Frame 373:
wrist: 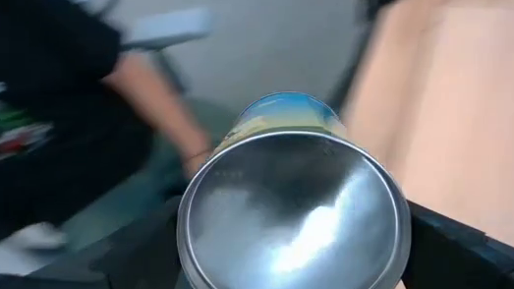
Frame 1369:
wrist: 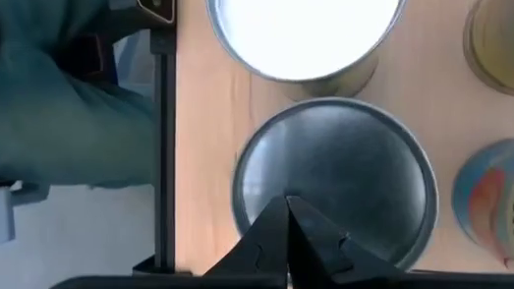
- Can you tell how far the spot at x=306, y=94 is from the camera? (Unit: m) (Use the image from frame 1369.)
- 0.205 metres
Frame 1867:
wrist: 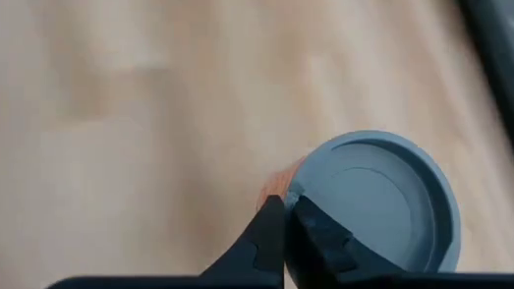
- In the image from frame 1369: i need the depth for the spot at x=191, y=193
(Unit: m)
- 0.274 metres
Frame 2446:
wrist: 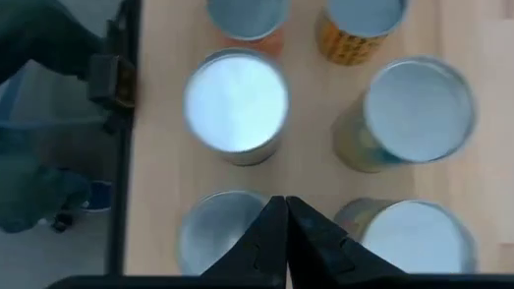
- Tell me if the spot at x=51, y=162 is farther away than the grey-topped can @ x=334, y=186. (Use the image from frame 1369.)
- yes
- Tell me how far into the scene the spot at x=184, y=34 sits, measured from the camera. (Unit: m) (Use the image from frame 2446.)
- 0.360 metres
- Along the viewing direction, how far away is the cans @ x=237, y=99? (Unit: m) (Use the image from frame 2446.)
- 0.204 metres
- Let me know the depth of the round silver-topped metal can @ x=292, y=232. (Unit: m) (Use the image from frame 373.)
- 0.098 metres
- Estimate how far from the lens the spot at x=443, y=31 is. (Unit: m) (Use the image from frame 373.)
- 0.396 metres
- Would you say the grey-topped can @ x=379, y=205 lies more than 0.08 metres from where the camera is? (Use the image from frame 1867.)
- yes
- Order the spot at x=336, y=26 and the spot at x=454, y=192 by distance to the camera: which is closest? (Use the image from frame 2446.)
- the spot at x=336, y=26
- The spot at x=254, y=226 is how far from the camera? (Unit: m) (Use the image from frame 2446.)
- 0.080 metres
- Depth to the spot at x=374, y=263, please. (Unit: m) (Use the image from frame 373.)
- 0.094 metres
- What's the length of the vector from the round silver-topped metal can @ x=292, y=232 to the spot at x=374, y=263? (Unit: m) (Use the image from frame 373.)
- 0.026 metres
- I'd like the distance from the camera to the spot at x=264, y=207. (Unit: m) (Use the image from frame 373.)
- 0.098 metres
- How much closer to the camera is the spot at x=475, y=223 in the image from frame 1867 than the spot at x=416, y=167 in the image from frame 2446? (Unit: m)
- 0.069 metres
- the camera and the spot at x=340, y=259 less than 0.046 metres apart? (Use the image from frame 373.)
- no
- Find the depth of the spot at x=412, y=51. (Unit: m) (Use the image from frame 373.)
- 0.447 metres
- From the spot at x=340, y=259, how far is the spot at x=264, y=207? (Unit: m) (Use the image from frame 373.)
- 0.028 metres
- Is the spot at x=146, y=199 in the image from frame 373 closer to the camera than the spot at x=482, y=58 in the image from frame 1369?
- no
